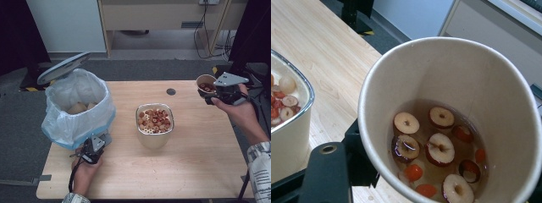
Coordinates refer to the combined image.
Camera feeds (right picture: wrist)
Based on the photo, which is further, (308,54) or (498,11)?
(498,11)

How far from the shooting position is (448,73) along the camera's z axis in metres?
0.114

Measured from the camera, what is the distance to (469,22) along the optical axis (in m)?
1.296

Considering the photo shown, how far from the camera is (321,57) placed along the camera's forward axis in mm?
451

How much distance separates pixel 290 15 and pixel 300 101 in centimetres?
41.1

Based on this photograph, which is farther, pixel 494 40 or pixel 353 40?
pixel 494 40

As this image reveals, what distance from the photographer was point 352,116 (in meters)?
0.368

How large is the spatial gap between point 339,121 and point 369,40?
1.409 meters

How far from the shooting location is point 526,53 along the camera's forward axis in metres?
1.122

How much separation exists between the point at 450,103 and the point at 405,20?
169.9cm

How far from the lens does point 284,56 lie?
0.418 meters

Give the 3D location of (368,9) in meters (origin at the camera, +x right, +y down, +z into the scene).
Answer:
(-0.310, -0.765, 1.559)

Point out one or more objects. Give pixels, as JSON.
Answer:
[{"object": "paper cup", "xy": [469, 79]}]

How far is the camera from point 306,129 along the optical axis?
0.243 m

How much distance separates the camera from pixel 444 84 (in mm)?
122

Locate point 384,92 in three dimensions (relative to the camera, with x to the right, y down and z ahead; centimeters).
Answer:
(-1.1, -0.4, 9.4)

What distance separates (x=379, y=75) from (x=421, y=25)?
64.09 inches

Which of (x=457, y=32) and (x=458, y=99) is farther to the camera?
(x=457, y=32)
